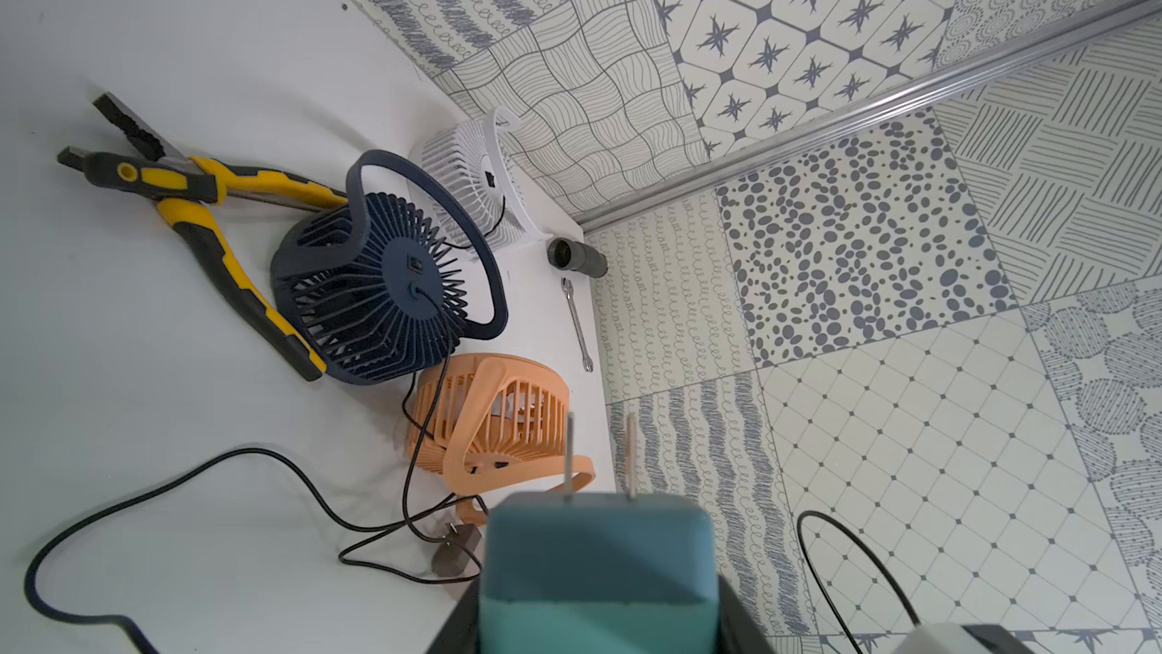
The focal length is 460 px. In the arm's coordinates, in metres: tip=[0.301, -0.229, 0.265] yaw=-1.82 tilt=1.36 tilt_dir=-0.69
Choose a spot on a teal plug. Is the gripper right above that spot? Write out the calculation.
Teal plug: pixel (596, 581)
Spot straight below the gripper: (43, 648)
Offset right in the image ≈ -0.022 m (measured parallel to the ground, though from here the point appears right of the landing spot)
Offset up in the image ≈ 0.000 m
Image right, in the arm's axes = (cos(yaw), sin(yaw)) = (cos(-1.82), sin(-1.82)) = (-0.247, -0.969)
Image up, in the arm's axes = (-sin(yaw), cos(yaw)) = (0.969, -0.247)
Move = offset right × image right + offset up × image up = -0.022 × (-0.247, -0.969) + 0.000 × (0.969, -0.247) = (0.005, 0.021) m
New position = tip + move = (0.301, -0.229) + (0.005, 0.021) = (0.306, -0.208) m
Distance to move = √(0.005² + 0.021²) = 0.022 m
Lined up (within 0.02 m)? 0.022 ≥ 0.02, so no
